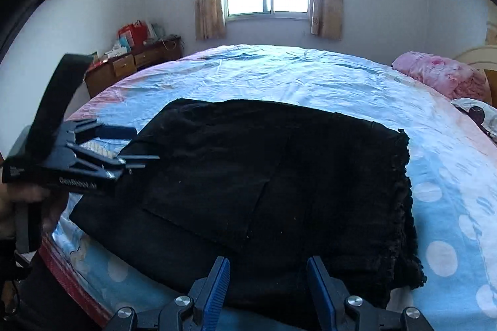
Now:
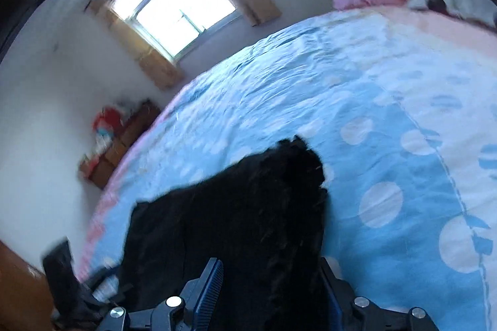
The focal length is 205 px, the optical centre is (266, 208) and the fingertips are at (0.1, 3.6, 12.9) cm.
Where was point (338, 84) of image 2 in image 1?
[393, 121]
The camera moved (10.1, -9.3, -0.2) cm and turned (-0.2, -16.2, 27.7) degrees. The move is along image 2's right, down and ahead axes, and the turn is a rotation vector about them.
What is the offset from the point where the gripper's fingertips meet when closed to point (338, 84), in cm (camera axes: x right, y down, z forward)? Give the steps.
Same point in image 1: (393, 121)
Lens distortion: too large to triangulate
Estimated depth ≈ 22.6 cm
Right of the camera ≈ 9.7 cm
Down from the camera ≈ -16.7 cm
Offset = (right, down, depth) - fingertips = (9.7, -16.7, 22.6) - (0.1, 3.6, 12.9) = (9.6, -20.3, 9.7) cm
If I closed now, would that point be between the fingertips? no
